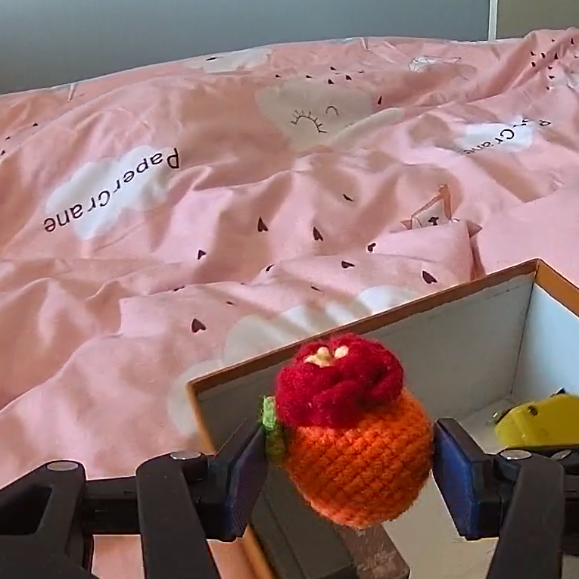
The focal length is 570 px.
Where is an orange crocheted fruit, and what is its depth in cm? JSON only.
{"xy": [359, 477], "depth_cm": 12.9}
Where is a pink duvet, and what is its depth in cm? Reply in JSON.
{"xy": [19, 275], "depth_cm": 46.2}
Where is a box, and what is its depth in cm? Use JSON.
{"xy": [494, 343], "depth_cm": 34.8}
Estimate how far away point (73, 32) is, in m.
1.528
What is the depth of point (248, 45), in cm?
176.3
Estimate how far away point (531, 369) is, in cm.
36.3
